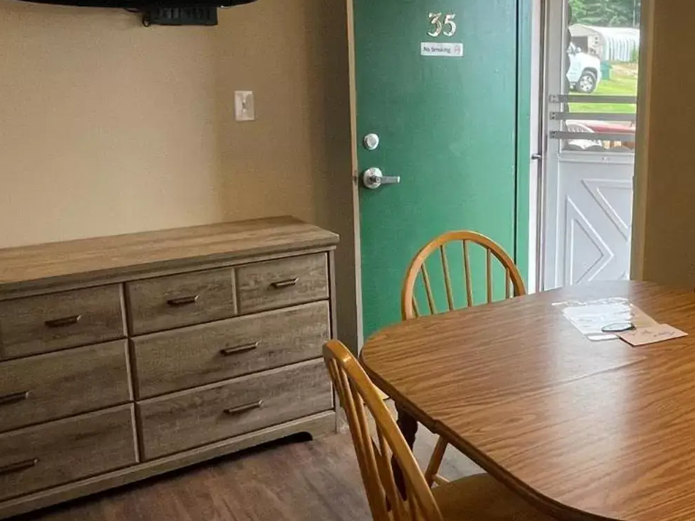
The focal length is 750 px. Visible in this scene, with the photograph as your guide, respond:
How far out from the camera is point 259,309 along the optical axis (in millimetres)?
2783

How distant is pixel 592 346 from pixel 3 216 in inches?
82.6

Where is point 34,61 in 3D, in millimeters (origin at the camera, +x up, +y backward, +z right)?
(693, -2785, -1055)

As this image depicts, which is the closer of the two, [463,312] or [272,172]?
[463,312]

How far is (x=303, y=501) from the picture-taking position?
8.53 ft

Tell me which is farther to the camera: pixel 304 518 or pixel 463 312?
pixel 304 518

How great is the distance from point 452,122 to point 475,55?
1.05ft

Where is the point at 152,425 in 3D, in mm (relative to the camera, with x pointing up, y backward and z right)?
(-549, -2718, -634)

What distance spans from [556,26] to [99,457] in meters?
2.73

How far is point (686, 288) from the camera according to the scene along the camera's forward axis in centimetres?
251

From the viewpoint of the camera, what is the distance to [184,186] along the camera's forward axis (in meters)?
3.08

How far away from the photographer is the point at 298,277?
111 inches

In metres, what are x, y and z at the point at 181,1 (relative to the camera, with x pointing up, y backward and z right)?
(0.89, -2.68, -0.56)

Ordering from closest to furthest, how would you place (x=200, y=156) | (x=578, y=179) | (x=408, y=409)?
1. (x=408, y=409)
2. (x=200, y=156)
3. (x=578, y=179)

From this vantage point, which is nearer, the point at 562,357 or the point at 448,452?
the point at 562,357

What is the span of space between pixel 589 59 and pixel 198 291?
2343mm

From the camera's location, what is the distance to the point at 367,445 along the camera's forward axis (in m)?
1.39

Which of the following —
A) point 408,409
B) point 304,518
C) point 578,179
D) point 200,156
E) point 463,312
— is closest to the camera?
point 408,409

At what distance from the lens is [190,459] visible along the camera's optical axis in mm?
2800

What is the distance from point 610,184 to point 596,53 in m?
0.69

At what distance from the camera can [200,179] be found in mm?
3105

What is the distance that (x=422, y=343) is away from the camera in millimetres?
1838

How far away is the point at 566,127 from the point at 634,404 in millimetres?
2598
